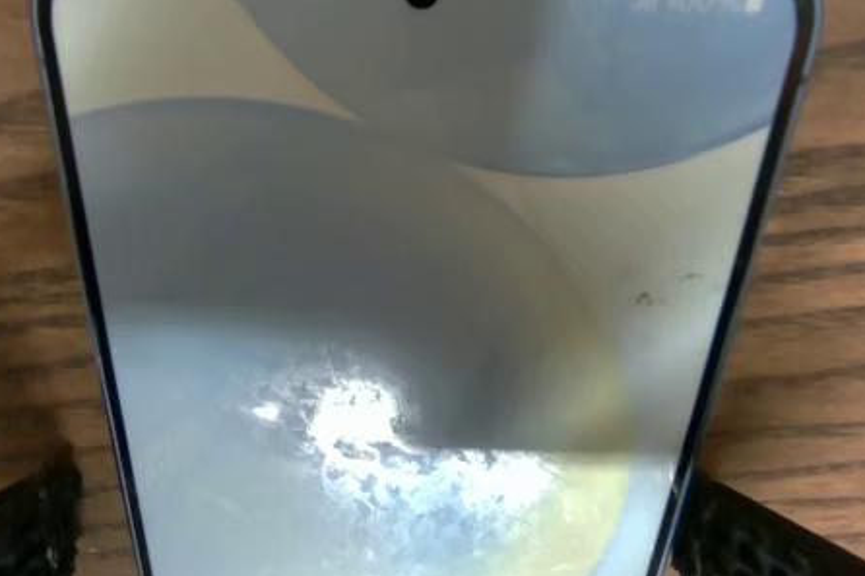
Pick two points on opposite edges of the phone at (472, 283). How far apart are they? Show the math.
Real span ≈ 7.7 cm
Edges: (84, 283), (743, 283)
Span in pixels = 743 - 84 = 659 px
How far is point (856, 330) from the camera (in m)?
0.081
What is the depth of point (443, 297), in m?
0.074
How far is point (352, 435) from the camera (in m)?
0.082
